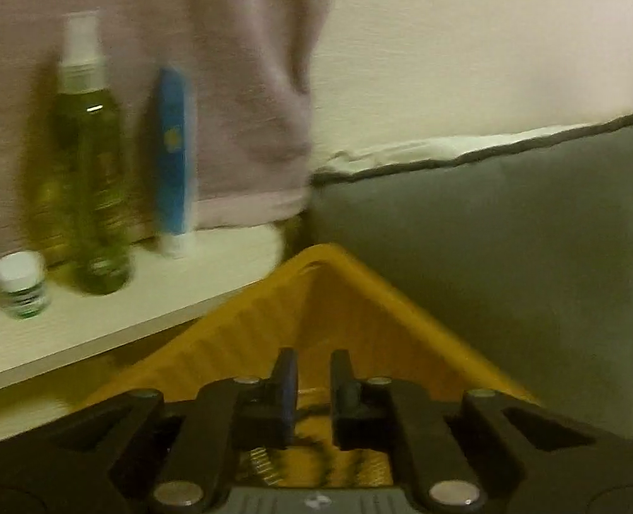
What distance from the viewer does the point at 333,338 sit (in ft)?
1.094

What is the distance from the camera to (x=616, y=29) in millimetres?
884

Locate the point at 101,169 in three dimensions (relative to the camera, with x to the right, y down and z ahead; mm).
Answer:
(-129, -51, 256)

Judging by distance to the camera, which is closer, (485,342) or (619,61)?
(485,342)

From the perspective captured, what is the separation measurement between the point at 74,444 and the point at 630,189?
13.97 inches

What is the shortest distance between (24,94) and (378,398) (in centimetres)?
26.8

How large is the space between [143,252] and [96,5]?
0.603 ft

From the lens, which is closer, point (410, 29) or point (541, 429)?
point (541, 429)

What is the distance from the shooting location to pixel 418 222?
0.369 m

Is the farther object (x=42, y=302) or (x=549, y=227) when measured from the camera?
(x=549, y=227)

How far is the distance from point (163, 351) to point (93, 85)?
171mm

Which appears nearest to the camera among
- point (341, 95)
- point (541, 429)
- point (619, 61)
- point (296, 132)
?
point (541, 429)

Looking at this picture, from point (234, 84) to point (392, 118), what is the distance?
260 millimetres

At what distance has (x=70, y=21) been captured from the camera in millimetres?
212

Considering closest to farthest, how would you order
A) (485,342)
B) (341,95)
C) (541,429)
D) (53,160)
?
(541,429)
(53,160)
(485,342)
(341,95)

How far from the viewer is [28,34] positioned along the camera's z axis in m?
0.216

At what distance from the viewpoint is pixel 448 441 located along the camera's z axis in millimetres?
75

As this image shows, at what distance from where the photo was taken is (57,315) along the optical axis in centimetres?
27.4

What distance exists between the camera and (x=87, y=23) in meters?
0.217

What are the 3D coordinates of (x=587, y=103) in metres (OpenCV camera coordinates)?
(0.637, -0.359, 0.928)

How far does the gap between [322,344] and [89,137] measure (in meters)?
0.214

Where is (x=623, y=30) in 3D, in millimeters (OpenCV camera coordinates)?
(796, -583, 920)

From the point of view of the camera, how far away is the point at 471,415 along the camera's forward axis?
8.5cm
